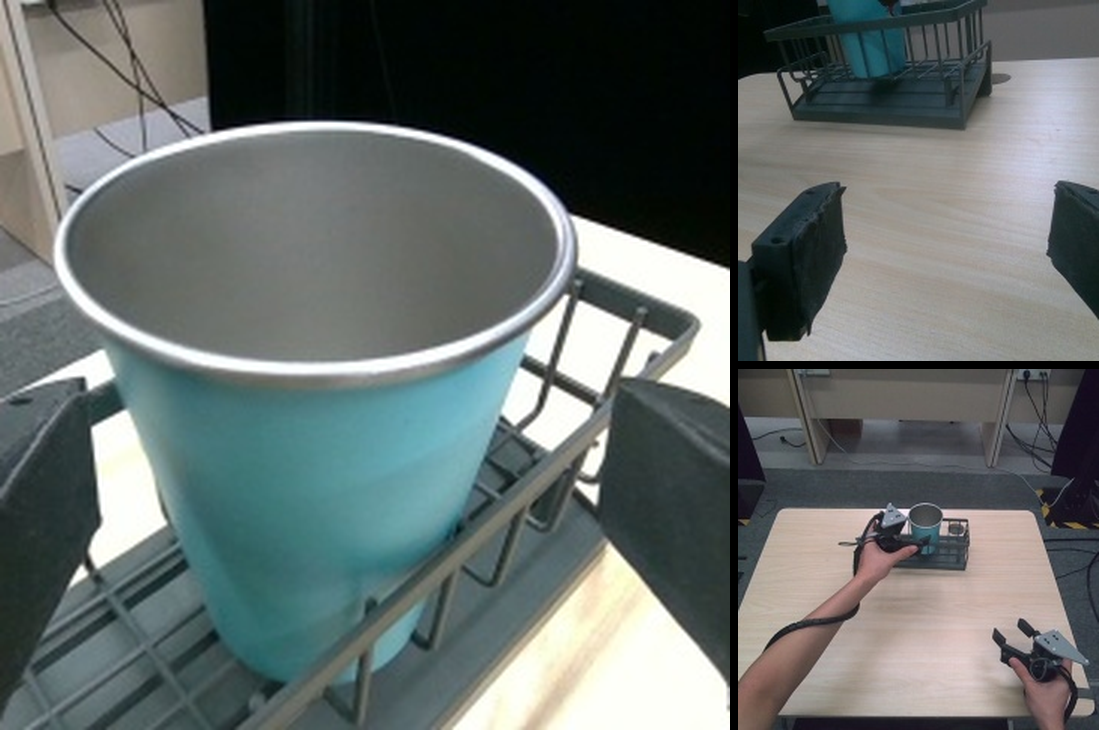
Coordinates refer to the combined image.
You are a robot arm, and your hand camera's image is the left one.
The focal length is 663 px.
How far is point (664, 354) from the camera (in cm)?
17.4
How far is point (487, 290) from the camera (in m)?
0.132
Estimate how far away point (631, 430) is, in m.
0.089
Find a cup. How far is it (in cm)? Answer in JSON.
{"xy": [320, 442], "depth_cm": 9.5}
